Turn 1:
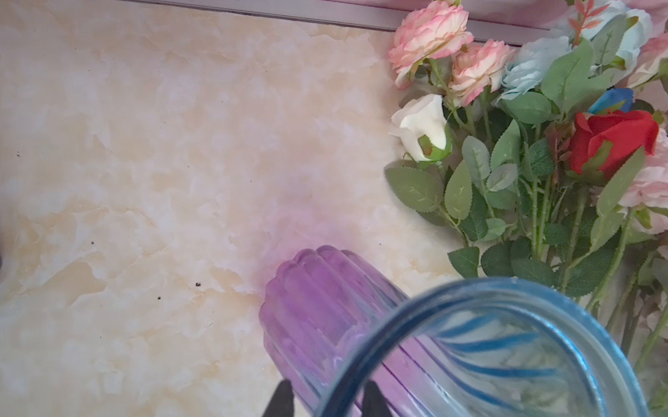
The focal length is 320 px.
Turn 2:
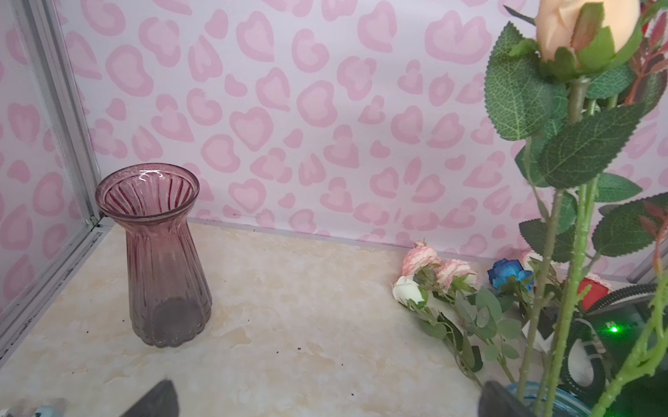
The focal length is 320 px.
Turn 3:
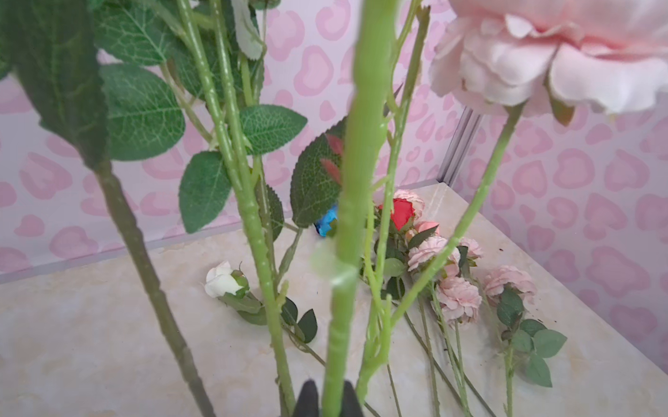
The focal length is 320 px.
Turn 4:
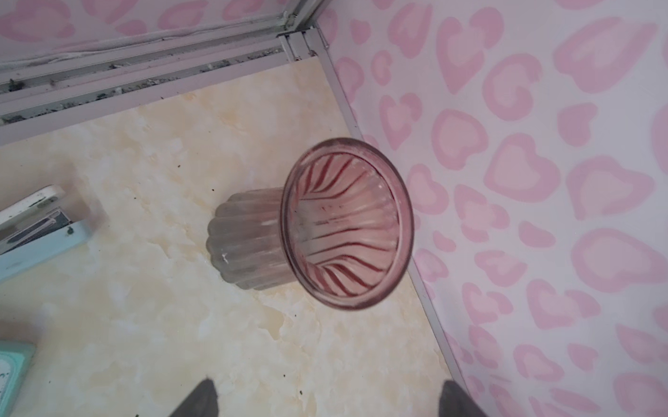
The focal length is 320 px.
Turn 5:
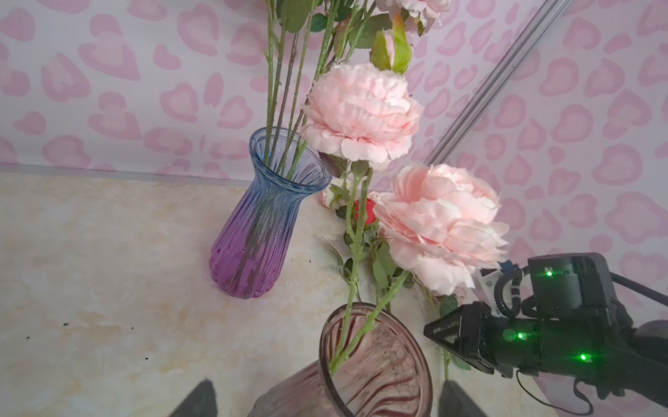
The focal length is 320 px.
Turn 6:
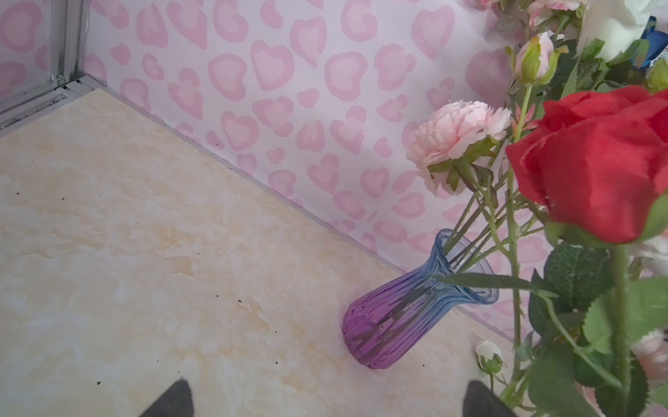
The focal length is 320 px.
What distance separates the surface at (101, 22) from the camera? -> Somewhere near 0.512 m.
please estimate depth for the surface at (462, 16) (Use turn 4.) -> It's about 0.338 m away.
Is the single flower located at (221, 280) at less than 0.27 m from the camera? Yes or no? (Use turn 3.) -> no
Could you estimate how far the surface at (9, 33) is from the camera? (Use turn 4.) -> 0.285 m.
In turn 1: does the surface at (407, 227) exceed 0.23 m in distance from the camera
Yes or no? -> yes
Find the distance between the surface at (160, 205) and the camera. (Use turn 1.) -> Depth: 0.263 m.
